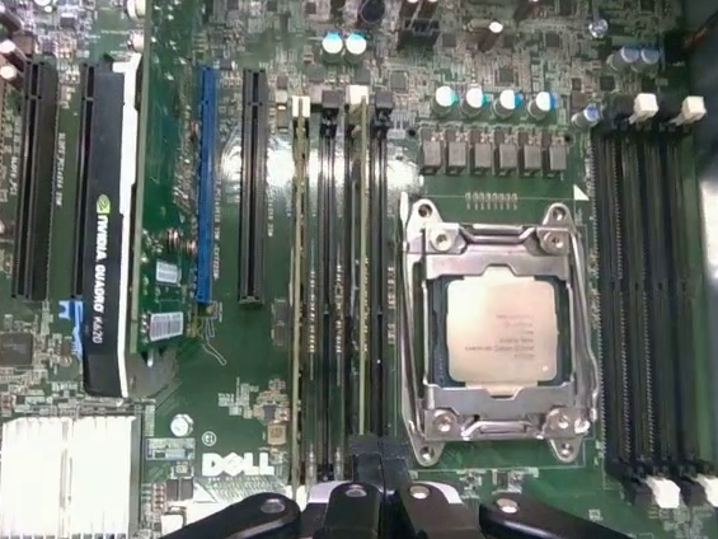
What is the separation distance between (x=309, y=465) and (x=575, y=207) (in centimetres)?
14.8

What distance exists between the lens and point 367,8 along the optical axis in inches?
7.99

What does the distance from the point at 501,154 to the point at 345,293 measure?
3.27 inches

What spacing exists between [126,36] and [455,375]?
186mm

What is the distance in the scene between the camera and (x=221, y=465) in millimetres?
186

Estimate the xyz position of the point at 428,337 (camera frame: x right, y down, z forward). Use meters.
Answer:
(0.027, 0.026, 0.195)

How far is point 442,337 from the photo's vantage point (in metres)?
0.194

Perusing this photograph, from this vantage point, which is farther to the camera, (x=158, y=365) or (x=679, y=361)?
(x=679, y=361)

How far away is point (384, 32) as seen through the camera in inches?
8.15

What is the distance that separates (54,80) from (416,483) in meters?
0.192

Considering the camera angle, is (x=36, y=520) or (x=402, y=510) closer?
(x=402, y=510)

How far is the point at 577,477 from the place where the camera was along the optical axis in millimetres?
200

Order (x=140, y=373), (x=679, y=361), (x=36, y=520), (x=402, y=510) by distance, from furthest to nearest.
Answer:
(x=679, y=361) → (x=36, y=520) → (x=140, y=373) → (x=402, y=510)

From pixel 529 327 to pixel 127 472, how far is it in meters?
0.156

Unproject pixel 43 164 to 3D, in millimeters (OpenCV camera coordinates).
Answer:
(-119, -40, 185)

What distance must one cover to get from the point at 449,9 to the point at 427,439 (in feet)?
0.575

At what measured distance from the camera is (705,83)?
0.213 metres

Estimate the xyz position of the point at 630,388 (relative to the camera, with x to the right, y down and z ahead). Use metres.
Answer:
(0.108, 0.047, 0.202)

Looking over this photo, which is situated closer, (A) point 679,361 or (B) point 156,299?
(B) point 156,299

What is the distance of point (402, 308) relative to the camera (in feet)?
0.644

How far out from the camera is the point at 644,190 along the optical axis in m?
0.210

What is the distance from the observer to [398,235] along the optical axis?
0.655 feet

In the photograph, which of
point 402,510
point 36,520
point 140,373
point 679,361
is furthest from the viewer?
point 679,361
